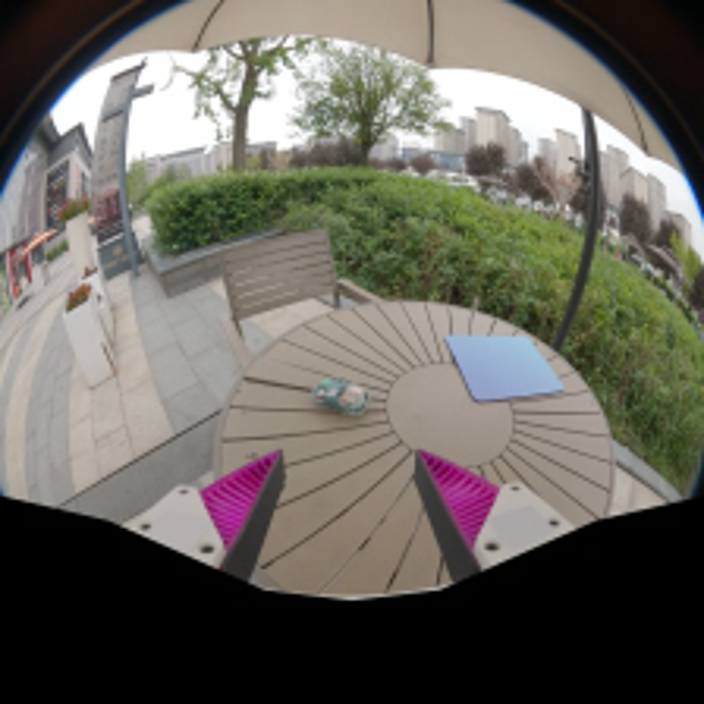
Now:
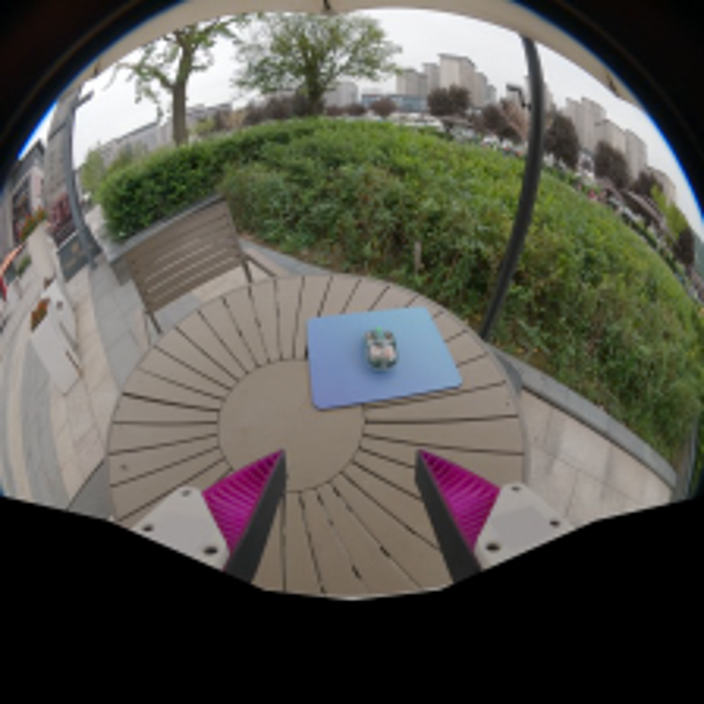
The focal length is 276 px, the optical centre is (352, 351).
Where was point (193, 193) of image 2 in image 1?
[252, 223]
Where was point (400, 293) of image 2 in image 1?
[507, 326]
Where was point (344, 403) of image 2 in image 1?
[496, 398]
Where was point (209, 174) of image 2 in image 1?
[268, 208]
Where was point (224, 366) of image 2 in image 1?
[377, 363]
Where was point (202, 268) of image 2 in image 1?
[297, 287]
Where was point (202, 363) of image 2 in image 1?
[351, 358]
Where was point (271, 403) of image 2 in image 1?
[435, 396]
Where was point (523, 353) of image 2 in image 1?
hidden
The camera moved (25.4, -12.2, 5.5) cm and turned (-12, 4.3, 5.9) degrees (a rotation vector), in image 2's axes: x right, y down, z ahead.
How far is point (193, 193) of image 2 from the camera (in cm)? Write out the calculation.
Same point in image 1: (252, 223)
Lens distortion: too large to triangulate
Depth by eye ≈ 253.0 cm
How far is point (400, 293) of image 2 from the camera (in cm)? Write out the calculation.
Same point in image 1: (507, 326)
Lens distortion: too large to triangulate
Depth by eye ≈ 63.9 cm
